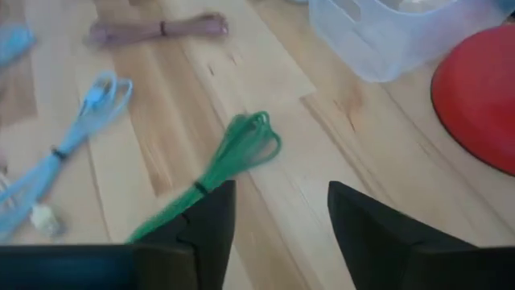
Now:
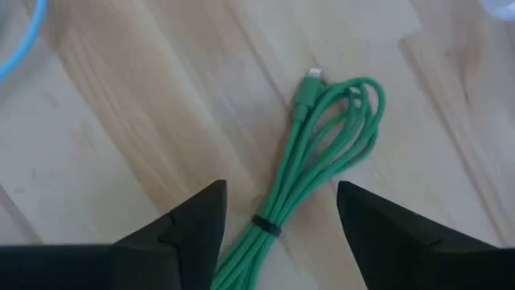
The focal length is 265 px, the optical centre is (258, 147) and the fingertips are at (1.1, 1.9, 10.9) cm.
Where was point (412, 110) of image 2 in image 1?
[308, 133]
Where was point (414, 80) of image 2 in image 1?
[310, 117]
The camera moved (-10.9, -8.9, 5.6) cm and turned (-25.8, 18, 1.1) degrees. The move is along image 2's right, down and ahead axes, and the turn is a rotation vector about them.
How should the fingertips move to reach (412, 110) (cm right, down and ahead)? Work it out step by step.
Same point in image 1: (308, 133)
Lens distortion: small
Without the rotation = (308, 133) rotated by (25.8, -18, -1.1) degrees = (222, 1)
Disparity in x = 222 − 412 = -190 px
Pixels from centre = 222 − 258 = -36 px
Depth = (focal length × move right − pixels from centre × move ahead) / disparity = (265 × (-10.9) − (-36) × 5.6) / (-190) = (-2888.5 − (-201.6)) / (-190) = -2686.9 / (-190) = 14.1 cm
Right of the camera = (x − centre x) × depth / focal length = (412 − 258) × 14.1 / 265 = 8.2 cm
Down from the camera = (y − centre y) × depth / focal length = (110 − 147) × 14.1 / 265 = -2.0 cm
Offset = (right, down, depth) − fingertips = (8.2, -2.0, 14.1) − (1.1, 1.9, 10.9) = (7.1, -3.9, 3.2) cm
Between the fingers? no
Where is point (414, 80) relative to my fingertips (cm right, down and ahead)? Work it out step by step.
Same point in image 1: (310, 117)
Lens distortion: small
Without the rotation = (310, 117) rotated by (25.8, -18, -1.1) degrees = (224, -20)
Disparity in x = 224 − 414 = -190 px
Pixels from centre = 224 − 258 = -34 px
Depth = (focal length × move right − pixels from centre × move ahead) / disparity = (265 × (-10.9) − (-34) × 5.6) / (-190) = (-2888.5 − (-190.4)) / (-190) = -2698.1 / (-190) = 14.2 cm
Right of the camera = (x − centre x) × depth / focal length = (414 − 258) × 14.2 / 265 = 8.4 cm
Down from the camera = (y − centre y) × depth / focal length = (80 − 147) × 14.2 / 265 = -3.6 cm
Offset = (right, down, depth) − fingertips = (8.4, -3.6, 14.2) − (1.1, 1.9, 10.9) = (7.3, -5.5, 3.3) cm
Between the fingers? no
